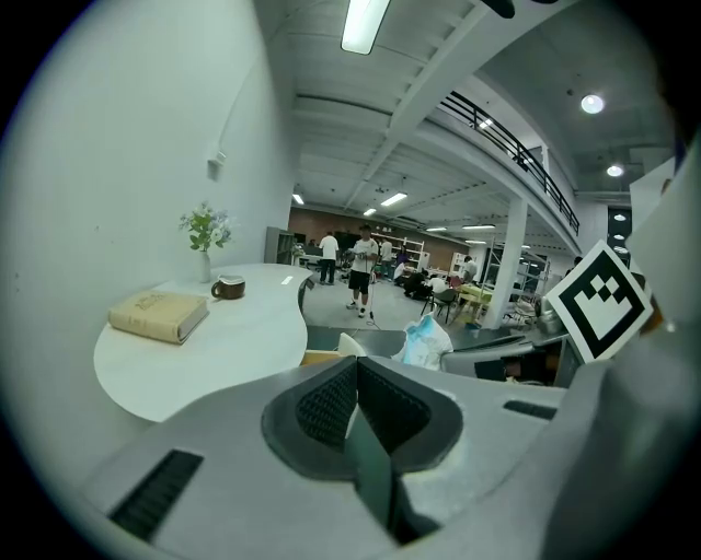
which one closer to camera, the spot at pixel (463, 152) or the spot at pixel (404, 411)?
From the camera's viewpoint, the closer of the spot at pixel (463, 152) and the spot at pixel (404, 411) is the spot at pixel (404, 411).

Need the farther of the spot at pixel (426, 374) and the spot at pixel (273, 144) from the camera.
Comparing the spot at pixel (273, 144) and the spot at pixel (426, 374), the more distant object is the spot at pixel (273, 144).

Which is at a greater distance from the camera, the spot at pixel (412, 290) or the spot at pixel (411, 163)?
From the camera's viewpoint, the farther of the spot at pixel (412, 290) and the spot at pixel (411, 163) is the spot at pixel (412, 290).

